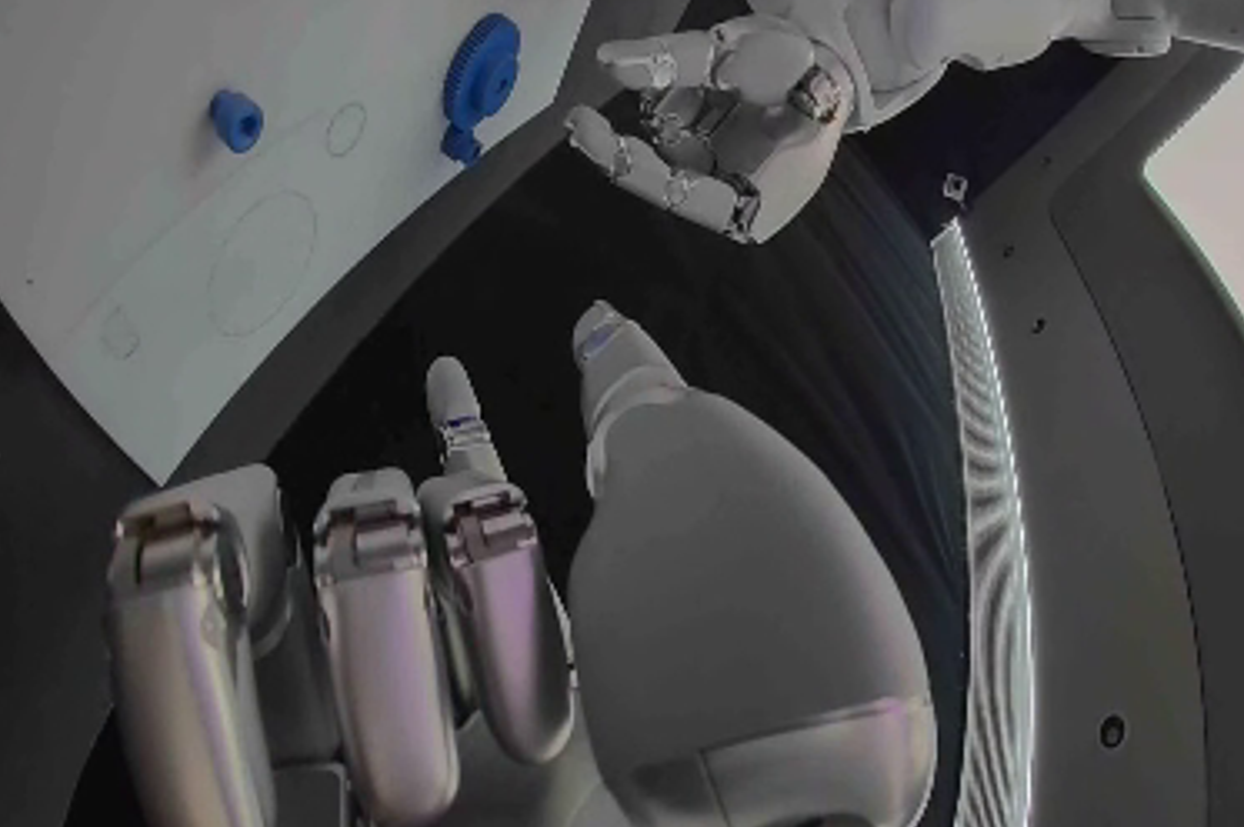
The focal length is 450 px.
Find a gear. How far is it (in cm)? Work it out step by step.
Location: (481, 71)
Edges: (444, 152), (510, 21)
Size in pixels = sqrt((510 - 444)**2 + (152 - 21)**2) = 147 px
Real size ~ 7.6 cm
Depth = focal length * real size / size in pixels = 450 * 7.6 / 147 = 23.3 cm
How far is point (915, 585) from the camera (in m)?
1.086
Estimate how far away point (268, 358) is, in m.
0.210
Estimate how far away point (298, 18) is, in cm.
9.9
